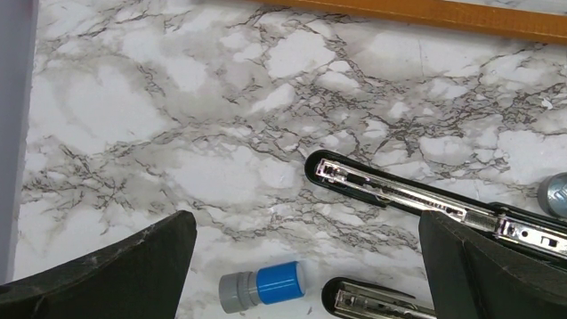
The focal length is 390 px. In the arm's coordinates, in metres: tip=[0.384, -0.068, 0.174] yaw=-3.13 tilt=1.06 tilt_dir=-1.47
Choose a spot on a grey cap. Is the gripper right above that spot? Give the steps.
Grey cap: pixel (238, 290)
Where the gripper would land: (346, 230)
Gap right in the picture ≈ -0.079 m
Gap up in the picture ≈ -0.045 m
Picture right, in the arm's axes = (cos(yaw), sin(yaw)) = (cos(-3.13), sin(-3.13)) = (-1.000, -0.012)
Picture up, in the arm's axes = (-sin(yaw), cos(yaw)) = (0.012, -1.000)
Move = gap right × picture right + gap up × picture up = -0.079 × (-1.000, -0.012) + (-0.045) × (0.012, -1.000) = (0.078, 0.046) m
New position = tip + move = (0.384, -0.068) + (0.078, 0.046) = (0.462, -0.022) m
Distance to move = √(0.078² + 0.046²) = 0.091 m
Lined up (within 0.02 m)? 0.091 ≥ 0.02, so no
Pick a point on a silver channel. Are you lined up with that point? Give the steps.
Silver channel: pixel (380, 307)
Where the gripper would land: (346, 230)
Gap right in the picture ≈ 0.024 m
Gap up in the picture ≈ -0.054 m
Picture right, in the arm's axes = (cos(yaw), sin(yaw)) = (cos(-3.13), sin(-3.13)) = (-1.000, -0.012)
Picture up, in the arm's axes = (-sin(yaw), cos(yaw)) = (0.012, -1.000)
Move = gap right × picture right + gap up × picture up = 0.024 × (-1.000, -0.012) + (-0.054) × (0.012, -1.000) = (-0.025, 0.054) m
New position = tip + move = (0.384, -0.068) + (-0.025, 0.054) = (0.359, -0.014) m
Distance to move = √((-0.025)² + 0.054²) = 0.060 m
Lined up (within 0.02 m)? 0.060 ≥ 0.02, so no
